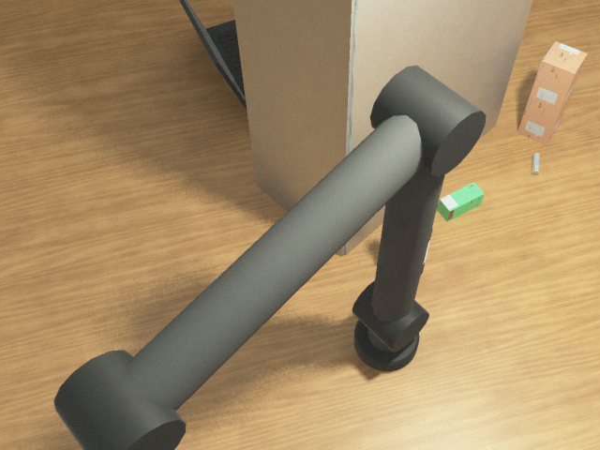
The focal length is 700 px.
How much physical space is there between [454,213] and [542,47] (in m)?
0.56

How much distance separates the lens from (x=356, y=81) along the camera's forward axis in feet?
3.24

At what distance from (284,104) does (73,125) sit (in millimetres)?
637

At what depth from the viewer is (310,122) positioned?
113.0 centimetres

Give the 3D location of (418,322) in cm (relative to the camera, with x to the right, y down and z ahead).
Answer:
(19.2, 15.9, 114.0)

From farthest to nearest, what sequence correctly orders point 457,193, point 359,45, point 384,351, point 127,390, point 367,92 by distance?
1. point 457,193
2. point 384,351
3. point 367,92
4. point 359,45
5. point 127,390

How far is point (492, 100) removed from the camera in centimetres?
143.3

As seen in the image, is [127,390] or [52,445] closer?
[127,390]

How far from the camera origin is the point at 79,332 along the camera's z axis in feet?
4.23

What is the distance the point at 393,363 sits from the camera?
3.948ft

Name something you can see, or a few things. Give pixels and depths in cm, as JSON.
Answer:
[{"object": "box", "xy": [460, 202], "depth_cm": 138.2}]

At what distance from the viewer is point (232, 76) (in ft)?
5.36

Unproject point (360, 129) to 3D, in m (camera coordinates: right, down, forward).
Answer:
(0.093, -0.147, 1.086)

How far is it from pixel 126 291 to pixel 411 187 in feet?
2.30

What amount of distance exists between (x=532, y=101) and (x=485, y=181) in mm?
188

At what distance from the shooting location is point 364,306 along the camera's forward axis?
3.762ft

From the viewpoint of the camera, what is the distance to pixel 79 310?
1315 mm

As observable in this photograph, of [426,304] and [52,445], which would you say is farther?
[426,304]
